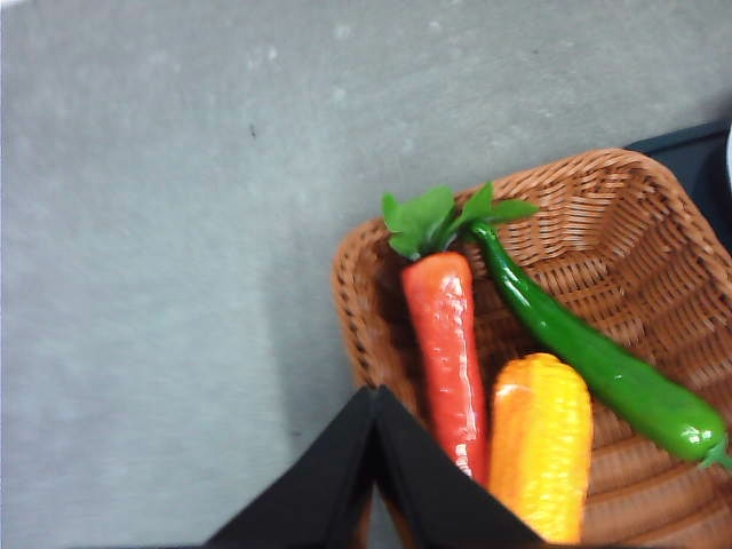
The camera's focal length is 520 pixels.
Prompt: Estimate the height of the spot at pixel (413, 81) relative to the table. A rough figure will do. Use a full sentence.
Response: Relative to the table, the height of the spot at pixel (413, 81) is 0 inches.

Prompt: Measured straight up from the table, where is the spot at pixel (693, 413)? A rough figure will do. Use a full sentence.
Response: Measured up from the table, the spot at pixel (693, 413) is at 2 inches.

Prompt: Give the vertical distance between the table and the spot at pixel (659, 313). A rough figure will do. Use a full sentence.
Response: Measured up from the table, the spot at pixel (659, 313) is at 1 inch.

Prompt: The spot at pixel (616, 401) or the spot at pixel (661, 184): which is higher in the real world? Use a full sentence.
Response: Of the spot at pixel (616, 401) and the spot at pixel (661, 184), the spot at pixel (661, 184) is higher.

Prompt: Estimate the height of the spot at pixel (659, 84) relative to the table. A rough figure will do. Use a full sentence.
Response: Measured up from the table, the spot at pixel (659, 84) is at 0 inches.

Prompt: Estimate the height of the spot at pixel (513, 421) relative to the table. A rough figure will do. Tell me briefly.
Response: The spot at pixel (513, 421) is 2 inches above the table.

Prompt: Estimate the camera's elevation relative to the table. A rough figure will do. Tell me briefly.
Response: The camera is 13 inches above the table.

